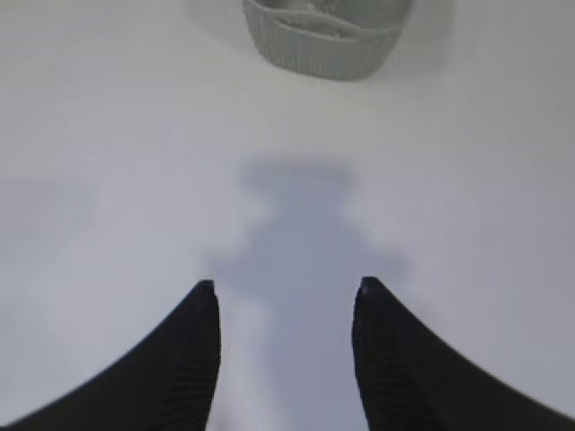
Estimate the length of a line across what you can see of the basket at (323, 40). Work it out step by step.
True size ≈ 13.4 cm
Edge pixels: (252, 40), (398, 40)
Size in pixels = 398 - 252 = 146 px
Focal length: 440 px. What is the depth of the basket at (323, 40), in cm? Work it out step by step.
Depth = focal length × true size / size in pixels = 440 × 13.4 / 146 = 40.4 cm
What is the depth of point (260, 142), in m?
0.417
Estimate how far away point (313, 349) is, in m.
0.355
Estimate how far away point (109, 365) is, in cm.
34.9
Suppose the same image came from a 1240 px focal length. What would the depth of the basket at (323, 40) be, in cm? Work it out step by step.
Depth = focal length × true size / size in pixels = 1240 × 13.4 / 146 = 113.8 cm
